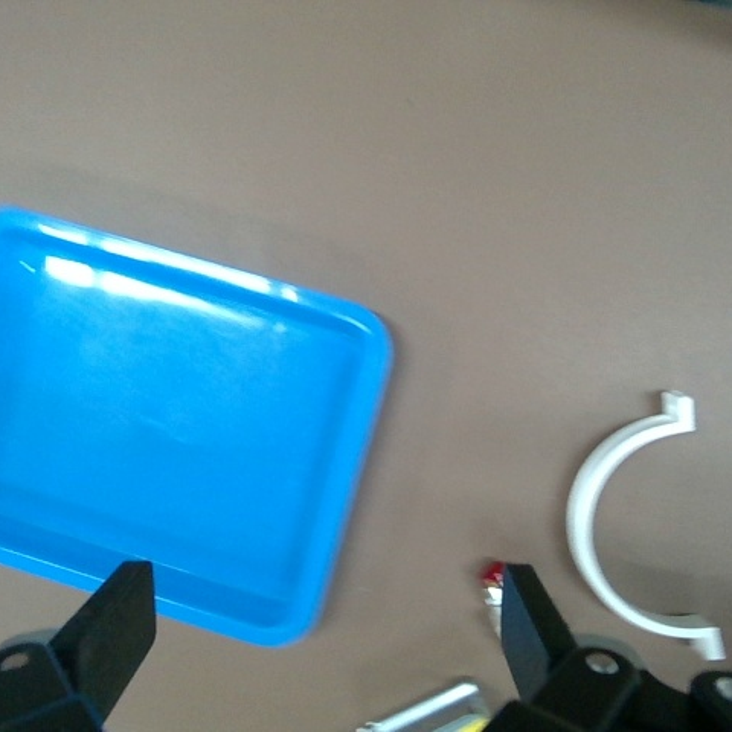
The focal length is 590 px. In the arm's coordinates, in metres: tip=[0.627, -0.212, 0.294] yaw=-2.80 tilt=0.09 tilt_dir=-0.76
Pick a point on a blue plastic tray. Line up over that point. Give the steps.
Blue plastic tray: at (165, 407)
Where the gripper would land: (368, 450)
Error right in the image ≈ -0.158 m
Error up in the image ≈ 0.036 m
Image right, in the arm's axes = (cos(yaw), sin(yaw)) = (cos(-2.80), sin(-2.80)) = (-0.942, -0.335)
Image up, in the arm's axes = (-sin(yaw), cos(yaw)) = (0.335, -0.942)
Move = error right × image right + error up × image up = -0.158 × (-0.942, -0.335) + 0.036 × (0.335, -0.942) = (0.161, 0.019) m
Goal = tip + move = (0.627, -0.212) + (0.161, 0.019) = (0.788, -0.193) m
Distance to move = √(0.161² + 0.019²) = 0.162 m
Already lined up (within 0.02 m)? 0.162 ≥ 0.02, so no
